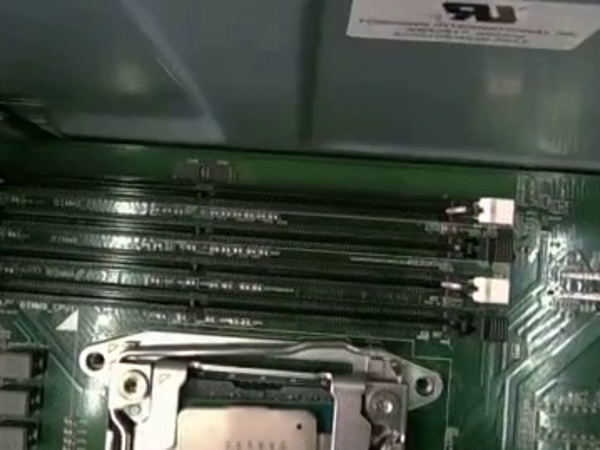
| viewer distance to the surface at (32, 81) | 13.2 cm. |
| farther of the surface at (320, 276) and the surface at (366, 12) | The surface at (320, 276). |
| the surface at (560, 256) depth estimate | 18.9 cm. |
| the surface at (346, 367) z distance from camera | 18.6 cm. |
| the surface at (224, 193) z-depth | 18.8 cm. |
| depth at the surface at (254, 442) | 17.9 cm. |
